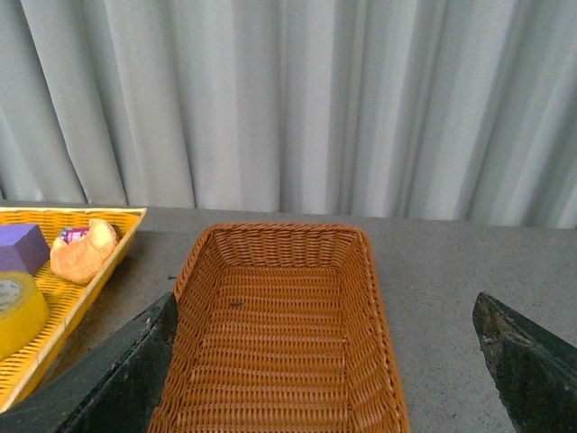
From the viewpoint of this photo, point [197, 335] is 41.9 centimeters away.
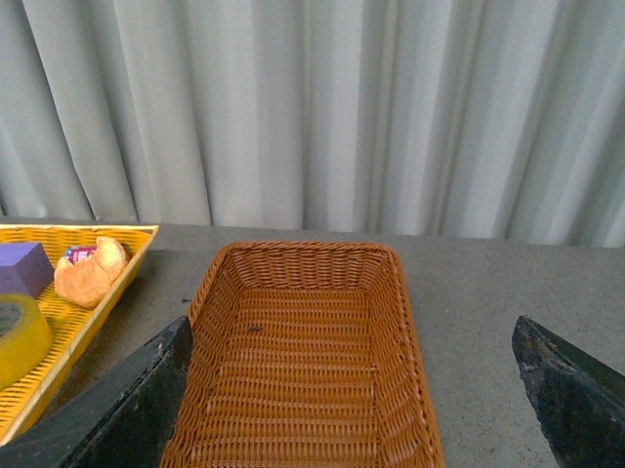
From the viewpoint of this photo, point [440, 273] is 59.7 centimeters away.
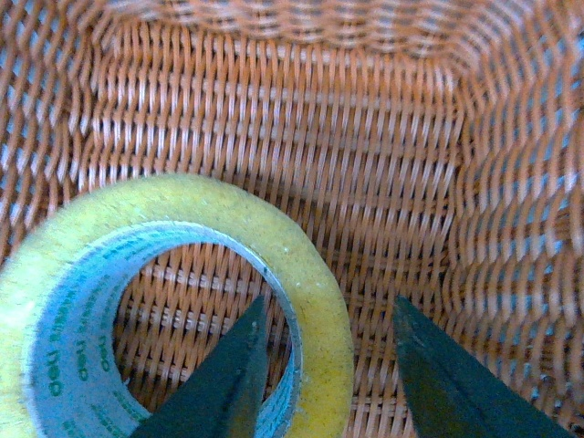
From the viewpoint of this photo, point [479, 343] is 13.5 centimeters away.
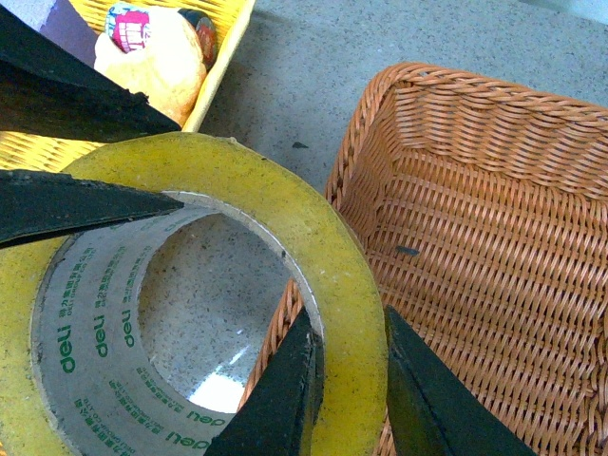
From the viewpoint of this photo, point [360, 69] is 33.7 centimeters away.
